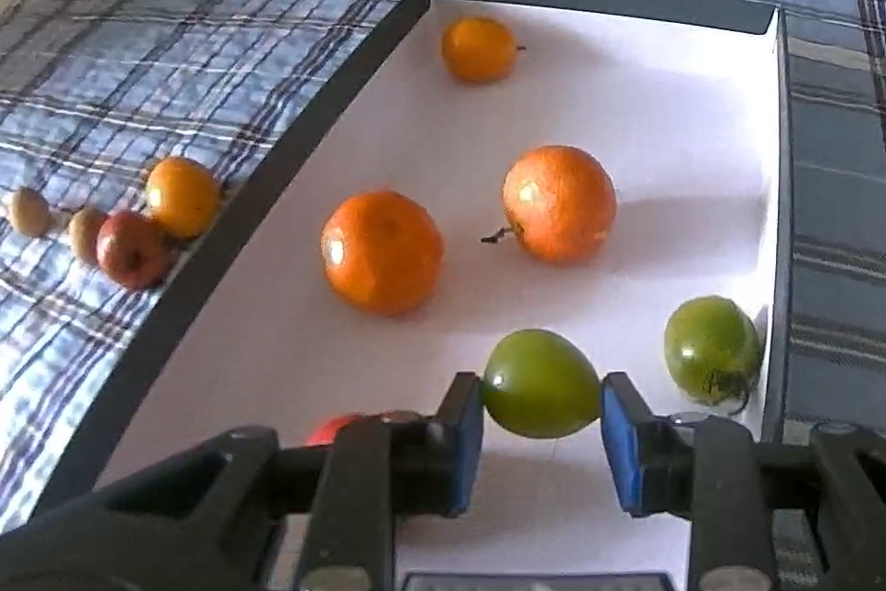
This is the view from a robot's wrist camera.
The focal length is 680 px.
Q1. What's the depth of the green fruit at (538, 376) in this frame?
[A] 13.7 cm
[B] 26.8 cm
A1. [A]

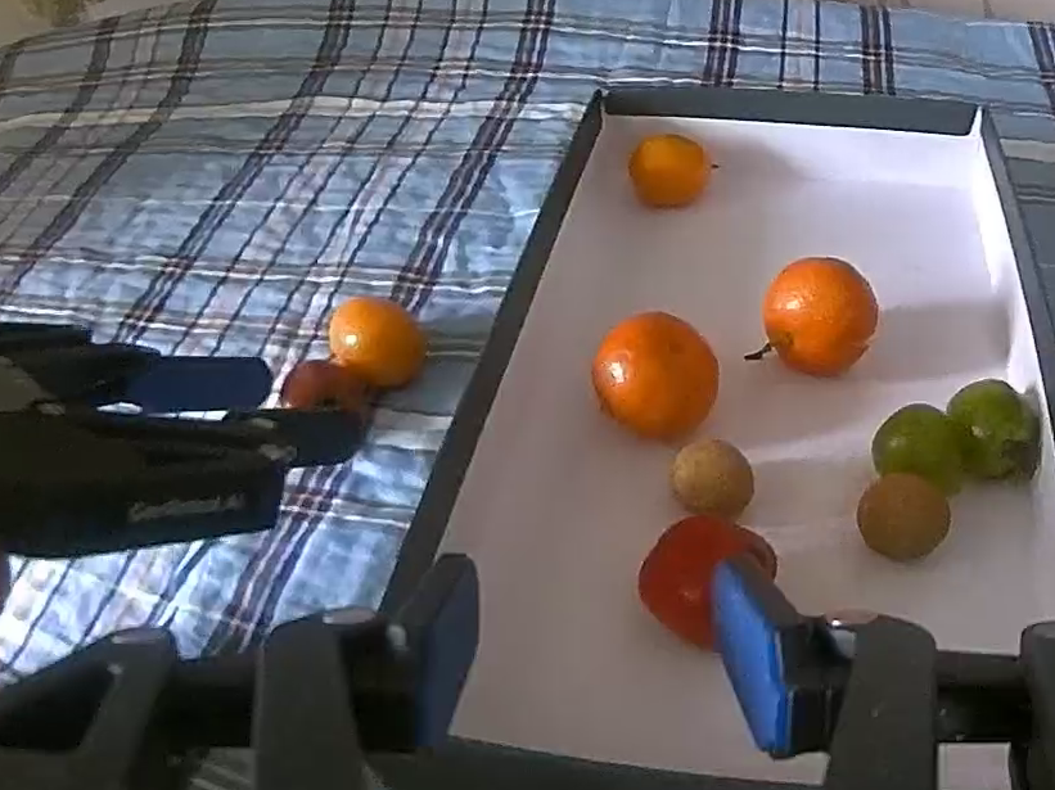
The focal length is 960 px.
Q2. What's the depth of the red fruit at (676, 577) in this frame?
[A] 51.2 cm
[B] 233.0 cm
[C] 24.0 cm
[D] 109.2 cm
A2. [C]

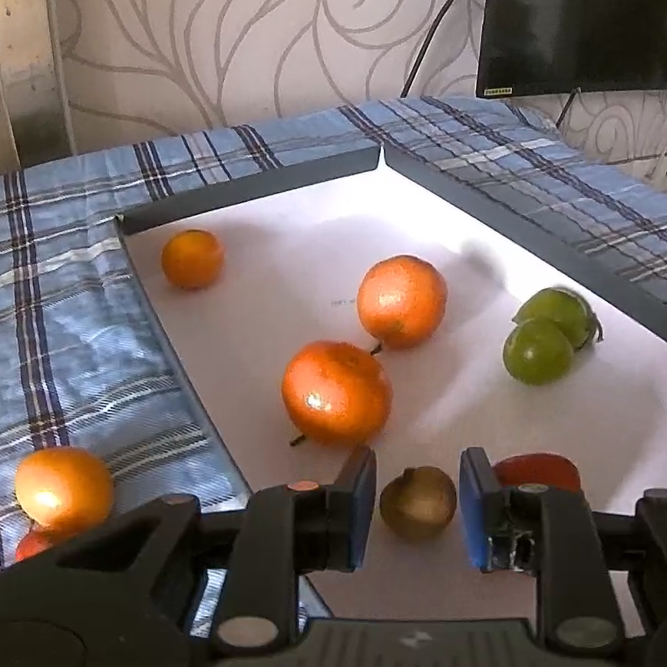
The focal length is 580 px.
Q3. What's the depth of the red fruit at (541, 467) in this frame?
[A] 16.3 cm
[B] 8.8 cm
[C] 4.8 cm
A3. [A]

